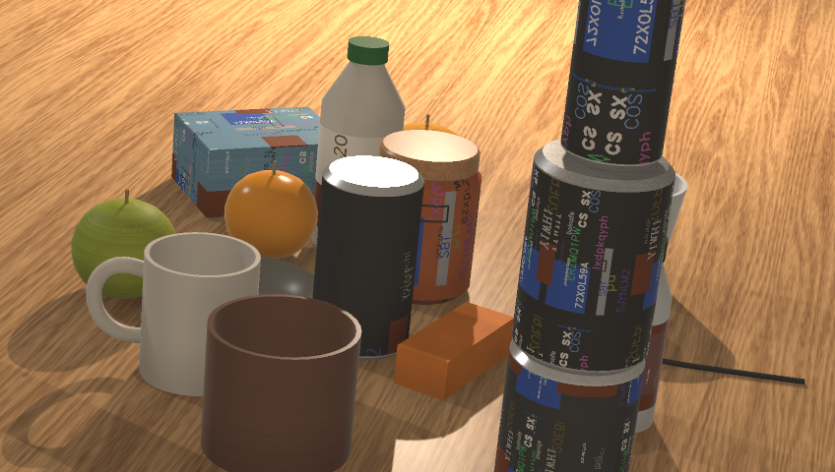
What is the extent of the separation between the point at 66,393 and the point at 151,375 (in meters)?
0.05

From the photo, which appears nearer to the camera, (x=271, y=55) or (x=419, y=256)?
(x=419, y=256)

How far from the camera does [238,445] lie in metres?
1.06

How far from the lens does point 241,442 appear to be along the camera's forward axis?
1062mm

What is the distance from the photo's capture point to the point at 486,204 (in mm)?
1519

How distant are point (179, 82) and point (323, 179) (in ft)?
1.89

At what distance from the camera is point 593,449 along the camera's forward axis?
1.00 m

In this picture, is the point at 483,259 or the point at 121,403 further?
the point at 483,259

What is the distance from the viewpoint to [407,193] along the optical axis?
1.19 m

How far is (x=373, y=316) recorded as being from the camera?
1210 millimetres

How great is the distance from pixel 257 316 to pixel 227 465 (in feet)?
0.32

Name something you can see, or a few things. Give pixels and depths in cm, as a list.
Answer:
- mug (177, 302): 113.5 cm
- can (369, 247): 119.1 cm

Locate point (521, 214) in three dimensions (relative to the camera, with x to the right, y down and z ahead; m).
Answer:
(0.083, -0.017, 1.503)

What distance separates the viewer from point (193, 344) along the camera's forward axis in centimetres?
114.3

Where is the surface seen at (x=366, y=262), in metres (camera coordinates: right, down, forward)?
(-0.032, 0.017, 1.195)

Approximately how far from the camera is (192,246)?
46.93 inches

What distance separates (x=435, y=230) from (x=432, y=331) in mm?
103

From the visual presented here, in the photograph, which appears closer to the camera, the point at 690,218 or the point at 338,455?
the point at 338,455
